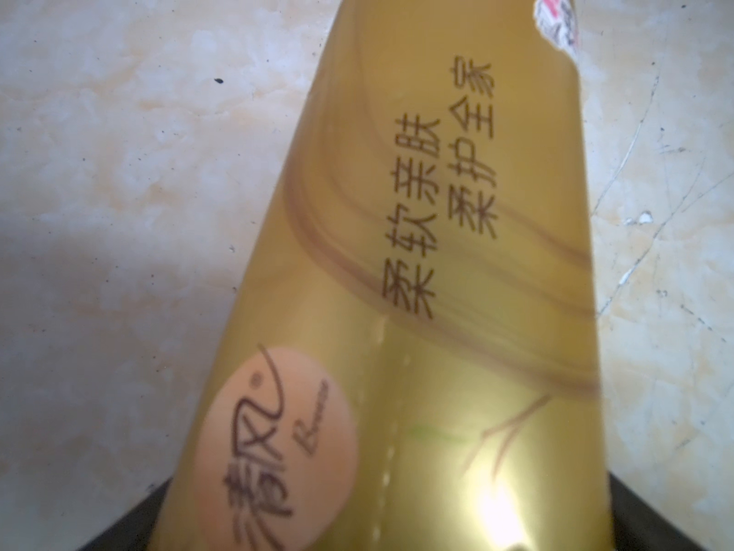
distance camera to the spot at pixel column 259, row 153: 167mm
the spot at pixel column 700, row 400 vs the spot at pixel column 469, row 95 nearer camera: the spot at pixel column 469, row 95
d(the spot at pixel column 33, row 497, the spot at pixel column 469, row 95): 197mm
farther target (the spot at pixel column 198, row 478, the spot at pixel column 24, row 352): the spot at pixel column 24, row 352
